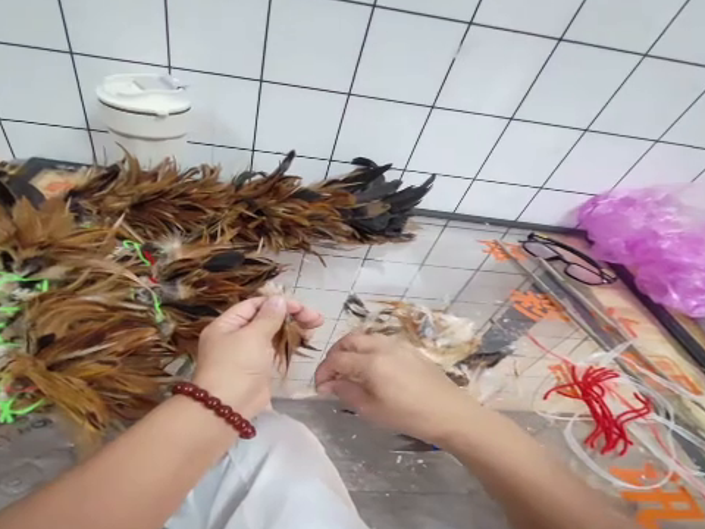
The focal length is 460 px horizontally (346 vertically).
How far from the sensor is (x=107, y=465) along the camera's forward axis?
0.210 meters

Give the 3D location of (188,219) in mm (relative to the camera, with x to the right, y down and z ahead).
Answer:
(-172, -60, 490)

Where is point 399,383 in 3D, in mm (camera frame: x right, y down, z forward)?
(31, 106, 302)

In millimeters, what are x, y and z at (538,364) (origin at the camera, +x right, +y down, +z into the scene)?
(182, 133, 461)

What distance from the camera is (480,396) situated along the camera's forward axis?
390 millimetres

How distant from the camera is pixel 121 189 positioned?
1.544ft

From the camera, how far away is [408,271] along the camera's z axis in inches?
33.32

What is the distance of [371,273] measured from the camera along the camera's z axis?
0.837 metres

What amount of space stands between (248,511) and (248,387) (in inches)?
7.49

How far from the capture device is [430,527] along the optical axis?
1020mm

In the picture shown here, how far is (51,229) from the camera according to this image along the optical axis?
0.334 m

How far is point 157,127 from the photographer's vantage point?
0.487 m

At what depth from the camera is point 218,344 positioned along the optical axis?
296 millimetres
